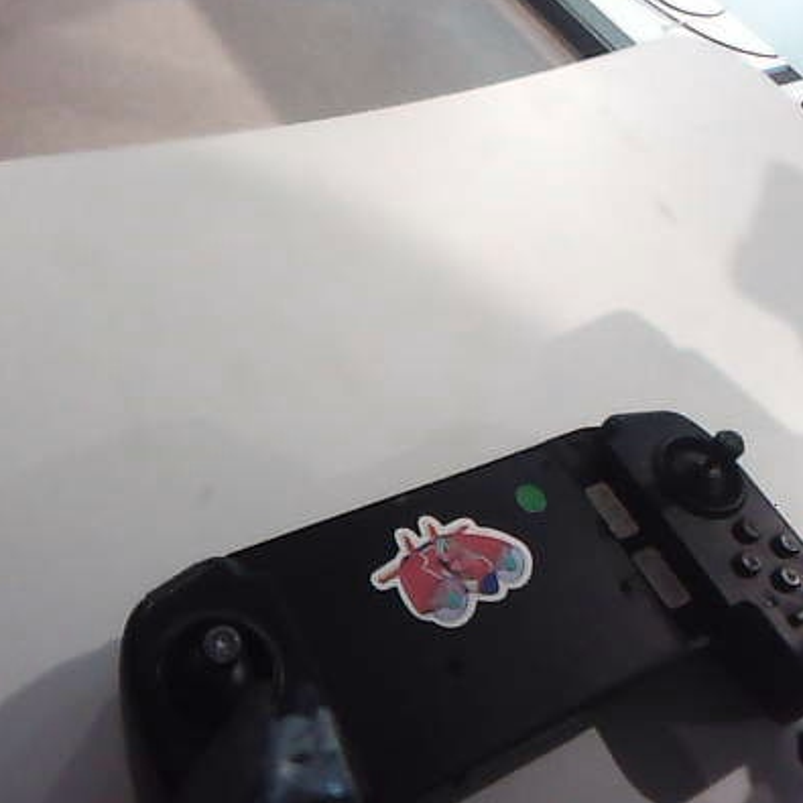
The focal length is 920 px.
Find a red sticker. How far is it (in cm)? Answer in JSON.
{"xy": [454, 566], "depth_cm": 27.6}
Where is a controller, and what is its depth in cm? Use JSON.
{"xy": [340, 673], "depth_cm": 24.0}
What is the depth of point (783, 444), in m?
0.380
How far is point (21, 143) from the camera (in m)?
1.398
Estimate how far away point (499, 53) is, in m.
1.867
